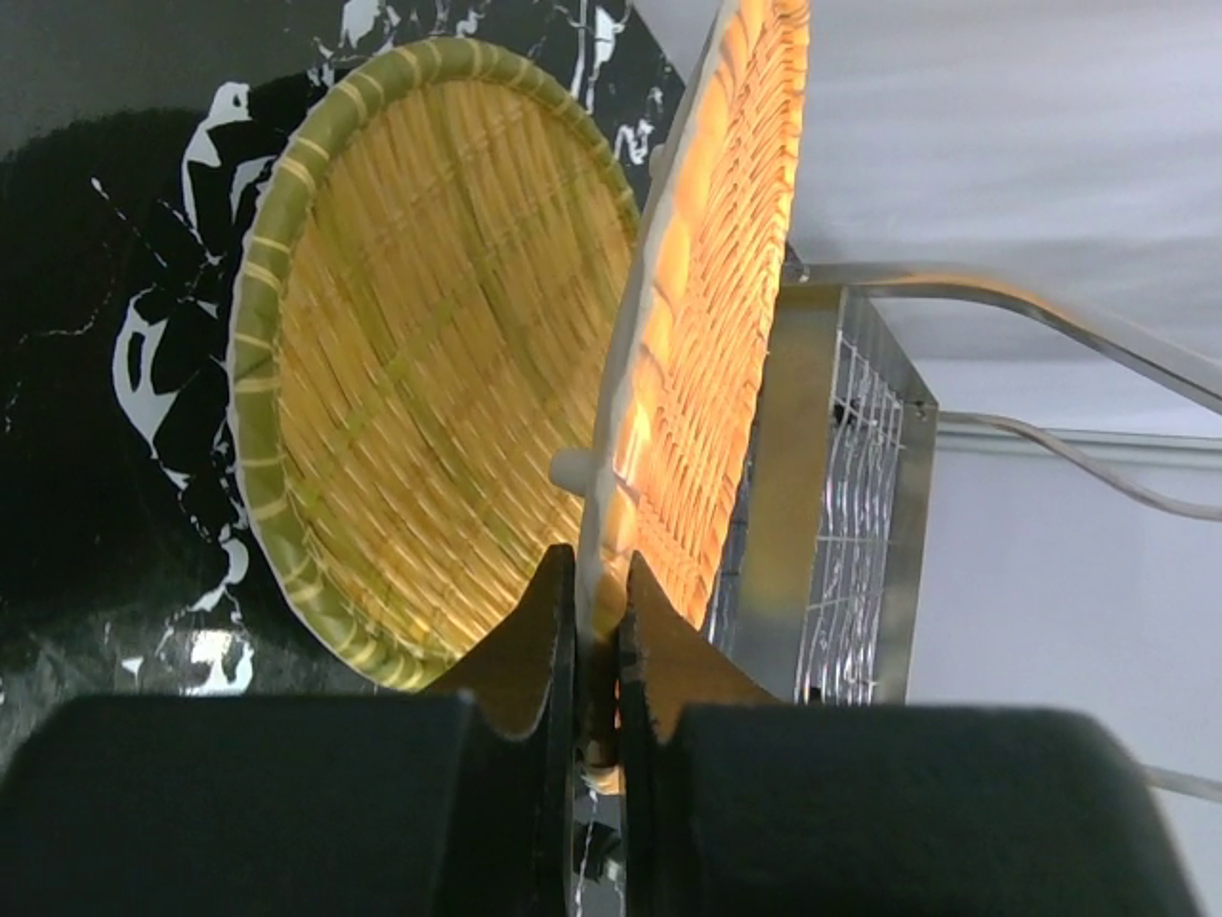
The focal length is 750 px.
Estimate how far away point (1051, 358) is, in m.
0.618
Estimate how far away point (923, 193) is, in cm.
39.4
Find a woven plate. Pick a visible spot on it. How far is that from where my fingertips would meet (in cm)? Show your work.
Where the fingertips would meet: at (604, 562), depth ~ 14.9 cm
Woven plate: at (434, 276), depth ~ 19.7 cm
Ahead = object depth - fingertip depth = 19.7 - 14.9 = 4.8 cm
Right of the fingertips ~ -4.6 cm
Down from the fingertips ~ -6.9 cm
Straight-line distance = sqrt(ahead**2 + right**2 + down**2) = sqrt(4.8**2 + (-4.6)**2 + (-6.9)**2) = 9.6 cm
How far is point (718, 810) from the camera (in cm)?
3.2
